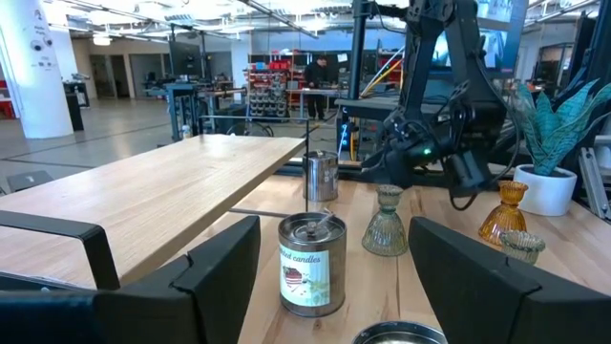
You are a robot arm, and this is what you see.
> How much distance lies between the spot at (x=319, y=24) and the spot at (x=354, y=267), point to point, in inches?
161.4 inches
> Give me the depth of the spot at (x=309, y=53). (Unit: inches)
153.0 inches
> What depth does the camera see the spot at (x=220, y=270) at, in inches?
2.7 inches
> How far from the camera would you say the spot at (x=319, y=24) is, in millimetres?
3950 millimetres
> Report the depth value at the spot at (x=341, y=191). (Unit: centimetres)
64.2 centimetres
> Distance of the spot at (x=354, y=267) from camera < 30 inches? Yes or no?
Yes
